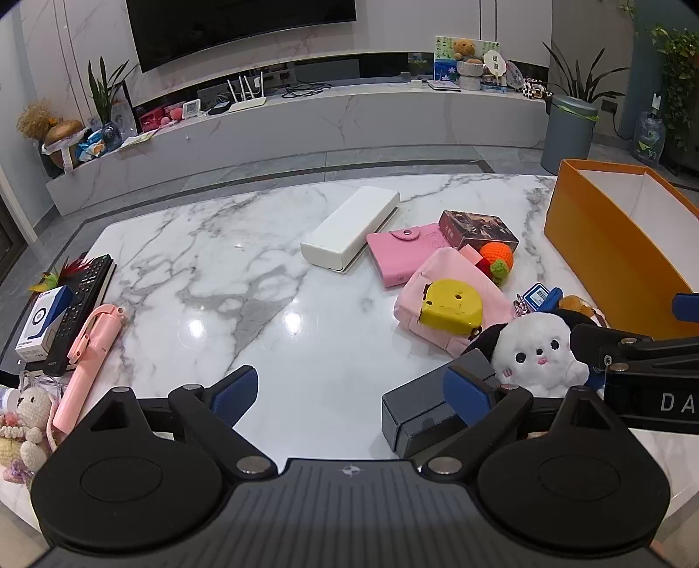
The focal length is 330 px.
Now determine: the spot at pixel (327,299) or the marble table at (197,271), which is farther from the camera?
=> Of the spot at pixel (327,299) and the marble table at (197,271), the one farther from the camera is the marble table at (197,271).
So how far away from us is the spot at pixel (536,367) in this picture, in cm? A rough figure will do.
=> Seen from the camera, the spot at pixel (536,367) lies at a depth of 20 cm.
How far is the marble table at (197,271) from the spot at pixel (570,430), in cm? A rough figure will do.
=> As the crow flies, the marble table at (197,271) to the spot at pixel (570,430) is 43 cm.
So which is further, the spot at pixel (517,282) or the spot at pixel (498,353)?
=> Of the two, the spot at pixel (517,282) and the spot at pixel (498,353), the farther is the spot at pixel (517,282).
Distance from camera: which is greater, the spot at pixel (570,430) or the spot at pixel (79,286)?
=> Between the spot at pixel (570,430) and the spot at pixel (79,286), the greater distance from the camera belongs to the spot at pixel (79,286).
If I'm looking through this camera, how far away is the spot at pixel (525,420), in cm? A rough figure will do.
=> The depth of the spot at pixel (525,420) is 9 cm.
